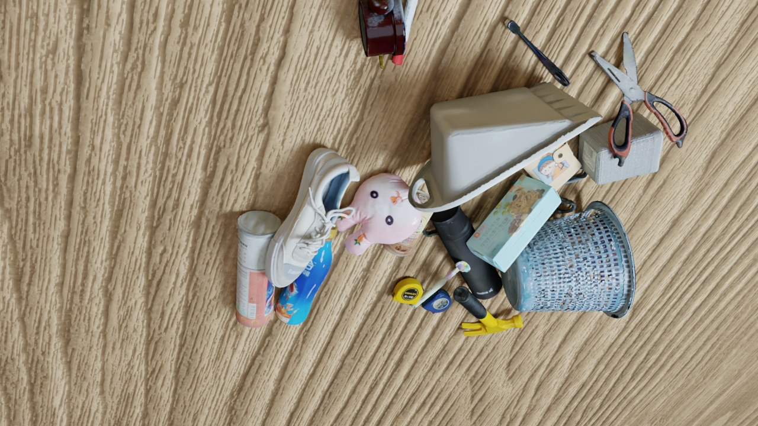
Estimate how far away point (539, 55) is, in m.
0.861
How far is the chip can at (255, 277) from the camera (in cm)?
94.7
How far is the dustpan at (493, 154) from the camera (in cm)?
83.5
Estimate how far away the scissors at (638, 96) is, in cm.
90.9
